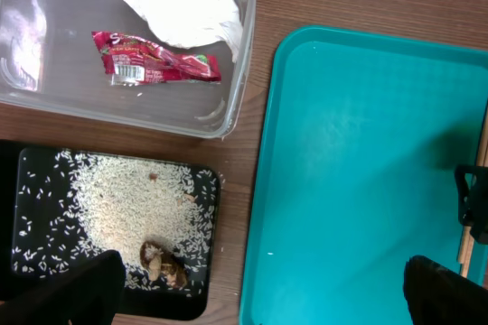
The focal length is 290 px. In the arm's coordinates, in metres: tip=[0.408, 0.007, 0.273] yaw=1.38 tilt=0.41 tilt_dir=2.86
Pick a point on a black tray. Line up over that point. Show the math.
Black tray: pixel (3, 181)
Going straight down, the gripper lands at: (256, 180)
Offset right in the picture ≈ -0.305 m
Offset up in the picture ≈ -0.003 m
Picture right, in the arm's axes = (cos(yaw), sin(yaw)) = (cos(1.38), sin(1.38)) = (0.190, 0.982)
Picture up, in the arm's axes = (-sin(yaw), cos(yaw)) = (-0.982, 0.190)
Move = offset right × picture right + offset up × picture up = -0.305 × (0.190, 0.982) + (-0.003) × (-0.982, 0.190) = (-0.055, -0.300) m
Goal = tip + move = (0.408, 0.007) + (-0.055, -0.300) = (0.353, -0.293) m
Distance to move = √((-0.055)² + (-0.300)²) = 0.305 m
Lined up already (within 0.02 m)? 0.305 ≥ 0.02, so no
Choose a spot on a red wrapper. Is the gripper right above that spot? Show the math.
Red wrapper: pixel (157, 65)
Going straight down, the gripper lands at: (256, 180)
Offset right in the picture ≈ -0.113 m
Offset up in the picture ≈ 0.134 m
Picture right, in the arm's axes = (cos(yaw), sin(yaw)) = (cos(1.38), sin(1.38)) = (0.190, 0.982)
Picture up, in the arm's axes = (-sin(yaw), cos(yaw)) = (-0.982, 0.190)
Move = offset right × picture right + offset up × picture up = -0.113 × (0.190, 0.982) + 0.134 × (-0.982, 0.190) = (-0.153, -0.086) m
Goal = tip + move = (0.408, 0.007) + (-0.153, -0.086) = (0.255, -0.079) m
Distance to move = √((-0.153)² + (-0.086)²) = 0.176 m
Lined up (within 0.02 m)? 0.176 ≥ 0.02, so no
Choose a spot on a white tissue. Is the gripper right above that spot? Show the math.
White tissue: pixel (193, 21)
Going straight down, the gripper lands at: (256, 180)
Offset right in the picture ≈ -0.070 m
Offset up in the picture ≈ 0.177 m
Picture right, in the arm's axes = (cos(yaw), sin(yaw)) = (cos(1.38), sin(1.38)) = (0.190, 0.982)
Picture up, in the arm's axes = (-sin(yaw), cos(yaw)) = (-0.982, 0.190)
Move = offset right × picture right + offset up × picture up = -0.070 × (0.190, 0.982) + 0.177 × (-0.982, 0.190) = (-0.187, -0.035) m
Goal = tip + move = (0.408, 0.007) + (-0.187, -0.035) = (0.221, -0.028) m
Distance to move = √((-0.187)² + (-0.035)²) = 0.190 m
Lined up (within 0.02 m)? 0.190 ≥ 0.02, so no
